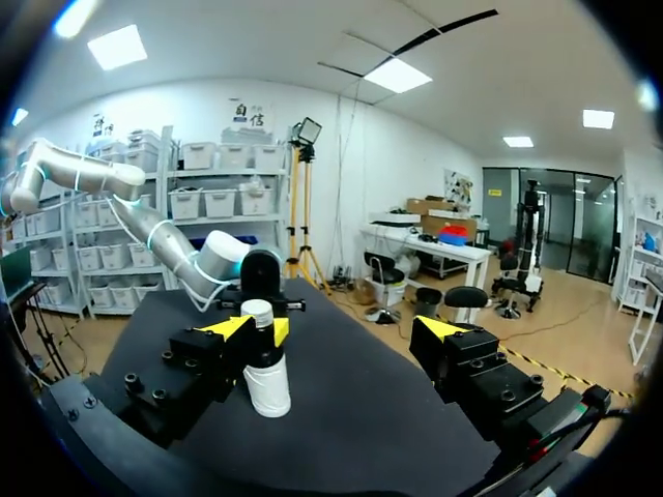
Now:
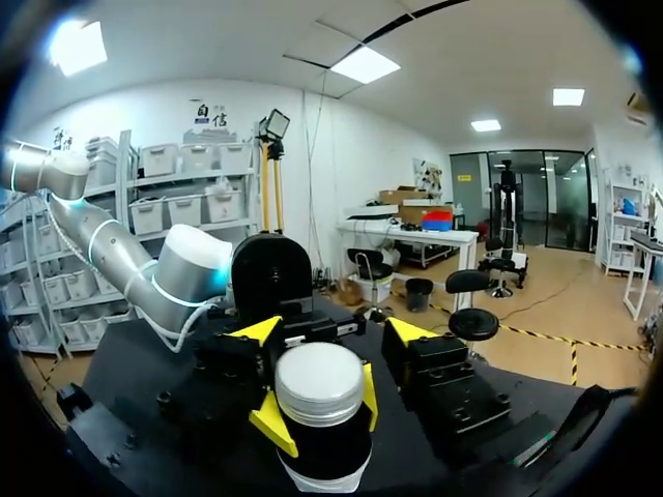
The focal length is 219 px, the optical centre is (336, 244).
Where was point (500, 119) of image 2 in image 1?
[533, 137]
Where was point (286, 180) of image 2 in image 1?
[316, 181]
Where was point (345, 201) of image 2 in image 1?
[372, 205]
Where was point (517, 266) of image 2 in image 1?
[529, 289]
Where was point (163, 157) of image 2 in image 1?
[202, 154]
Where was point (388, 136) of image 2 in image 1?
[421, 145]
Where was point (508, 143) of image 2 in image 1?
[540, 161]
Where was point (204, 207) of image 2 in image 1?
[238, 201]
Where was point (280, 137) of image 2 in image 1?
[311, 142]
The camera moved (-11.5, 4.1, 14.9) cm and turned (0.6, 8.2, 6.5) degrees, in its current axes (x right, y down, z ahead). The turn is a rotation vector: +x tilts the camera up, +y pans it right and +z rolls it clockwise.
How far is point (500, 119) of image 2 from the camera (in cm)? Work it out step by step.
In image 1: (533, 137)
Lens distortion: too large to triangulate
Depth: about 275.7 cm
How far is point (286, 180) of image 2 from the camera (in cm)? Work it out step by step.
In image 1: (316, 181)
Lens distortion: small
Without the rotation = (316, 181) rotated by (-0.6, -8.2, -6.5) degrees = (277, 186)
Parallax in x = 277 - 286 = -9 px, too small to triangulate
Depth: about 237.4 cm
